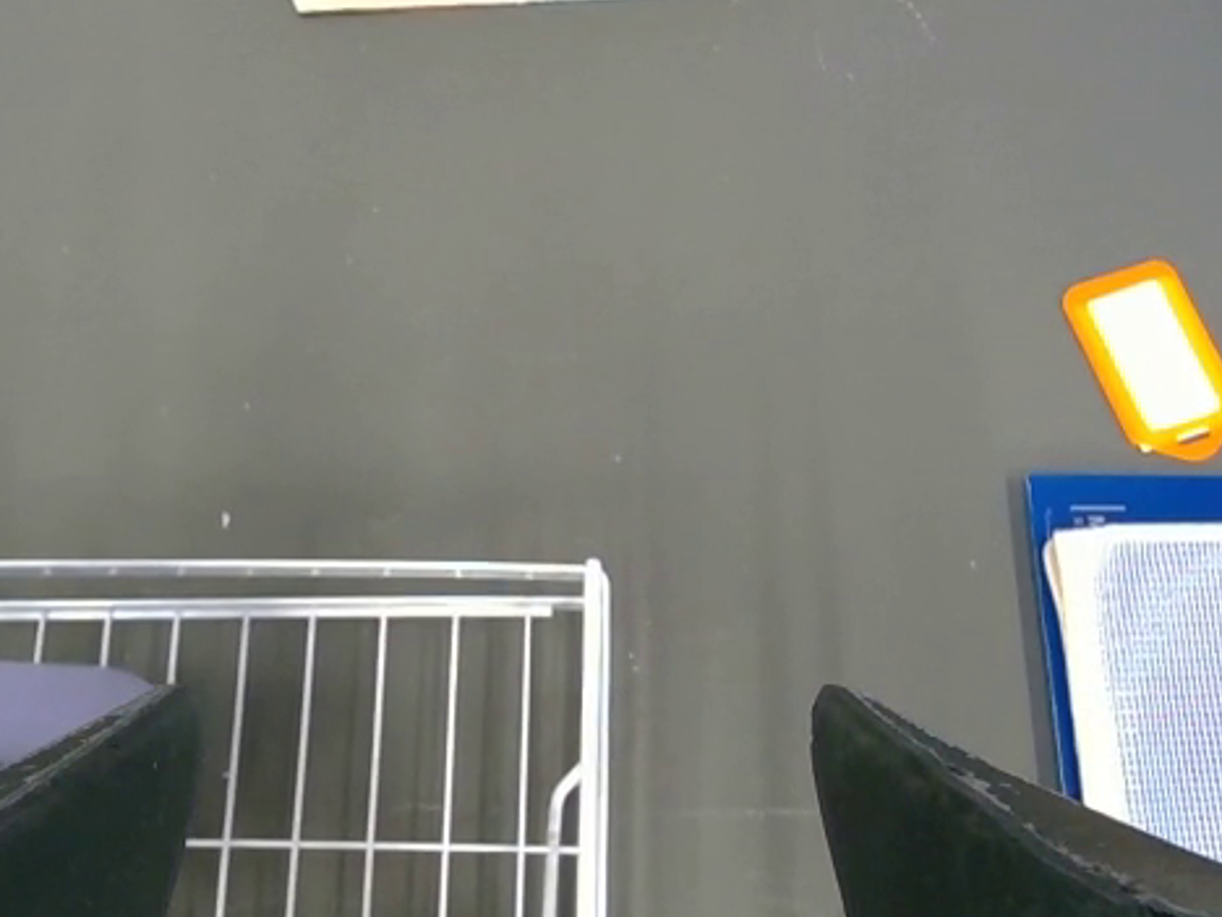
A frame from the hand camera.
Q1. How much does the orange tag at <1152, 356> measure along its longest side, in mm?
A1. 88

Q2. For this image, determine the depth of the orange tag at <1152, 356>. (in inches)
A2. 16.6

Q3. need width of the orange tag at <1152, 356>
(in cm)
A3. 5.1

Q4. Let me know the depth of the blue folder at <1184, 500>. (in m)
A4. 0.401

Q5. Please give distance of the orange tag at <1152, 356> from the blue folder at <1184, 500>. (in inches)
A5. 2.5

